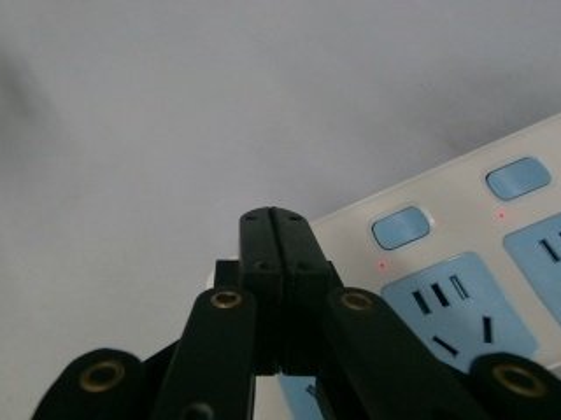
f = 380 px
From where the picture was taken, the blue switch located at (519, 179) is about five inches away.
